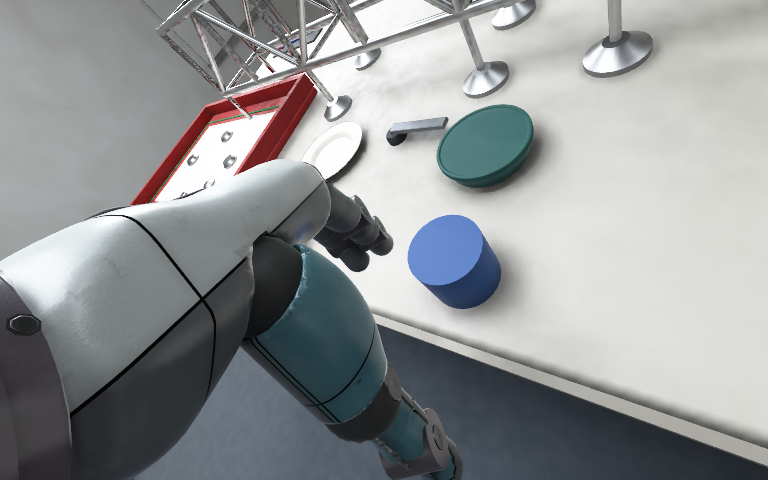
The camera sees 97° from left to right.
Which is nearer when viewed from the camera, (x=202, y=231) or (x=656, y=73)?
(x=202, y=231)

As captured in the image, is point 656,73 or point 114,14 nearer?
point 656,73

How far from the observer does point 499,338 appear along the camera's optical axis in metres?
0.411

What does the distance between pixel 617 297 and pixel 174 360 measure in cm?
42.4

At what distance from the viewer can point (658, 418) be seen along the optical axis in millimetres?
301

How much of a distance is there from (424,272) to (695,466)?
88.6 centimetres

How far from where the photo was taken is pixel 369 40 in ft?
2.263

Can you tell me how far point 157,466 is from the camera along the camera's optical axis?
1682mm

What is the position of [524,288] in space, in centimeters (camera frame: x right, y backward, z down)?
(17.6, -42.5, 6.1)

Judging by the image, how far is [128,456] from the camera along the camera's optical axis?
61mm

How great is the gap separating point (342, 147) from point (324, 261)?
0.755 meters

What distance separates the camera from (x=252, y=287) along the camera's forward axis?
0.086 meters

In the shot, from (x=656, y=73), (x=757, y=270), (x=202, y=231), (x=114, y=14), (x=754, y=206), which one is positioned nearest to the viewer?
(x=202, y=231)

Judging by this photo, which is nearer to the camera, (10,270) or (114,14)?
(10,270)

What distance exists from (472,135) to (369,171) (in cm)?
24.2

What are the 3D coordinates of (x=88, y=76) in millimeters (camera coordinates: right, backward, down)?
(-2162, -2479, -1196)

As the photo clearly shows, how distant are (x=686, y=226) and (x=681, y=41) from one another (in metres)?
0.310

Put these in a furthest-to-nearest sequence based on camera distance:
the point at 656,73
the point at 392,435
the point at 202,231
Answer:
the point at 656,73 → the point at 392,435 → the point at 202,231

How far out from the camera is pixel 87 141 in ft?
8.254

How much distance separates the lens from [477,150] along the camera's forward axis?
53.7 centimetres

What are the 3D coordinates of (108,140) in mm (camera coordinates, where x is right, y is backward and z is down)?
(-2121, -2607, -766)

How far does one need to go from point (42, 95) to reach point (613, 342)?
11.200 feet

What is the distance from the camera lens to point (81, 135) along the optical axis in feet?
8.159
